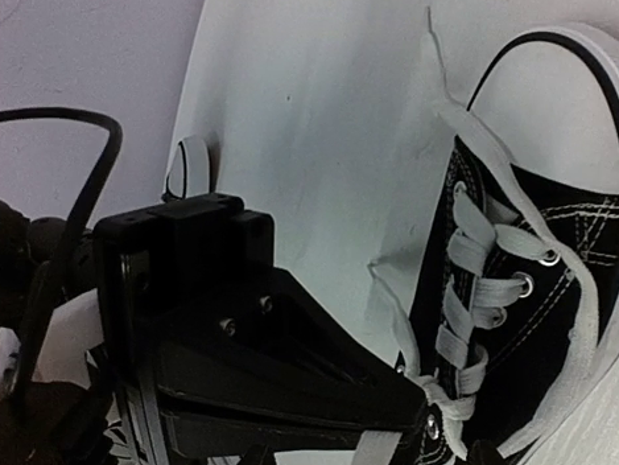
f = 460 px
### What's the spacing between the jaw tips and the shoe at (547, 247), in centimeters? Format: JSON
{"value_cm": 8.2}

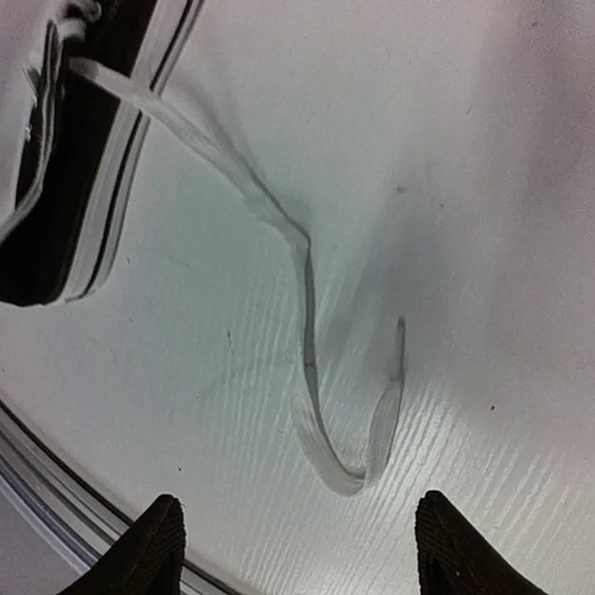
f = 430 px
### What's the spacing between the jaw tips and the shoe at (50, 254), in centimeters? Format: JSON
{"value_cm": 16.1}

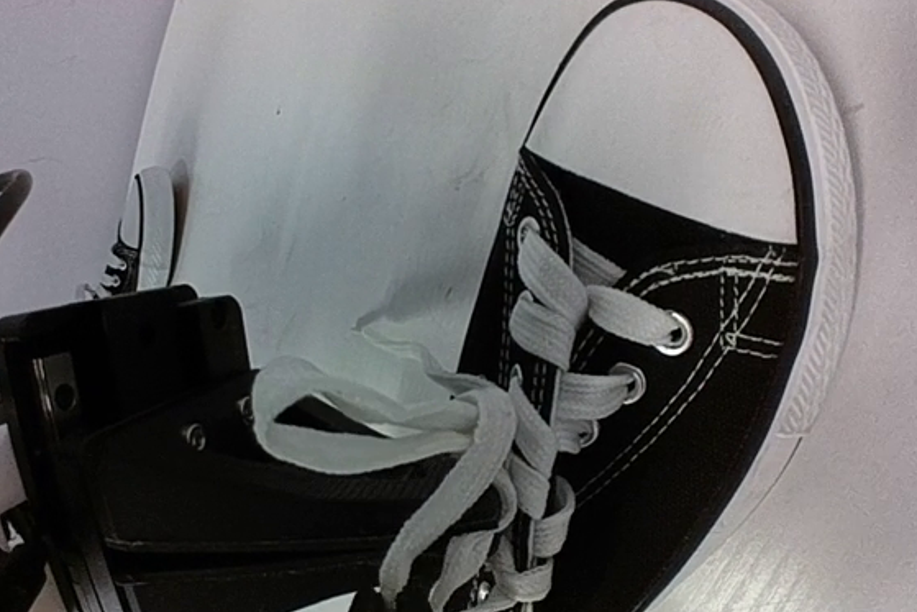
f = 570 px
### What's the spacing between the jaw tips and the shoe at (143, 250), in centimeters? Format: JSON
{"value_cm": 37.7}

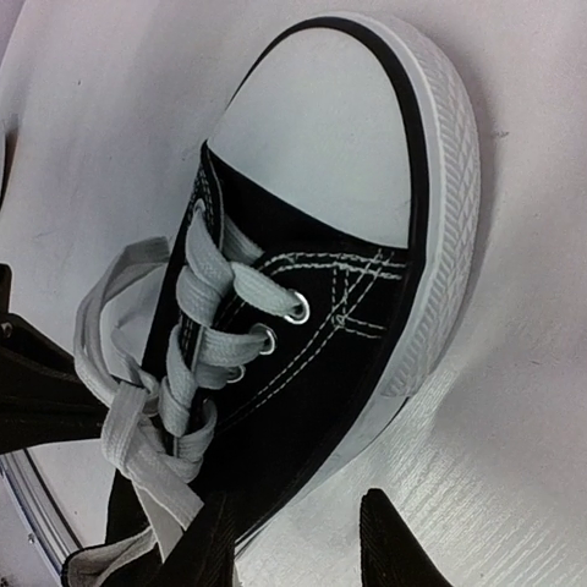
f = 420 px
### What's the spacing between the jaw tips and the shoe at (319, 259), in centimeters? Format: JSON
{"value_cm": 5.9}

